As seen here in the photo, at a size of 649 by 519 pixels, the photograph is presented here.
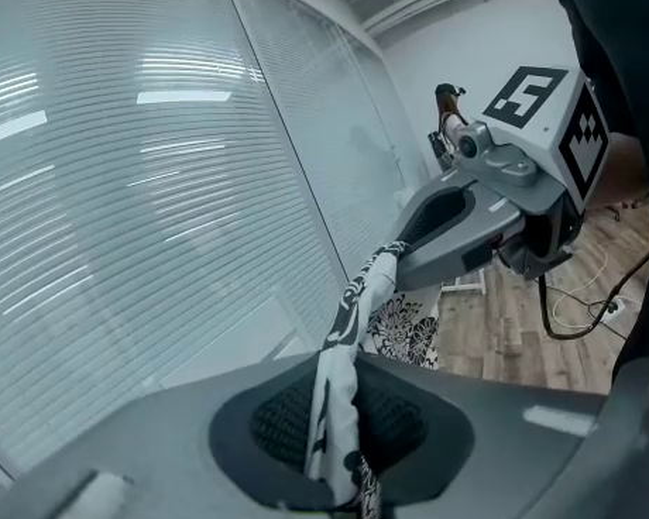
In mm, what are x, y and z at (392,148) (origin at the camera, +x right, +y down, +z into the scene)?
(525, -850, 1467)

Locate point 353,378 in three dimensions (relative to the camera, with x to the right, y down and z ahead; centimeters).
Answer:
(1.3, 5.3, 8.7)

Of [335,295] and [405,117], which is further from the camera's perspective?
[405,117]

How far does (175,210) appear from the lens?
414 mm

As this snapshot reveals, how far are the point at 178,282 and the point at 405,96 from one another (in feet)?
9.459

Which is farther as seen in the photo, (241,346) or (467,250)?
(241,346)

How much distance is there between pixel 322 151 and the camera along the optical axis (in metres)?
0.807

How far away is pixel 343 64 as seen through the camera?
1.107 metres

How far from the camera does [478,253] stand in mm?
116

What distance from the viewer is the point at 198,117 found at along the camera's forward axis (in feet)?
1.463

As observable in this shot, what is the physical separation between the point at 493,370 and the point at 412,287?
1136 mm

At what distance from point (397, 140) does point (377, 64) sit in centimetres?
109.7

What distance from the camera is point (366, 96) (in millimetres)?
1276

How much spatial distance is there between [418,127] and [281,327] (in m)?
2.664

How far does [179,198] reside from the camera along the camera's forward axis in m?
0.421

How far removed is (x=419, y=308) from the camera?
166 mm

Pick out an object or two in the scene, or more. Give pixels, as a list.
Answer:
- fabric (336,346)

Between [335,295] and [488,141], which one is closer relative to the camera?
[488,141]
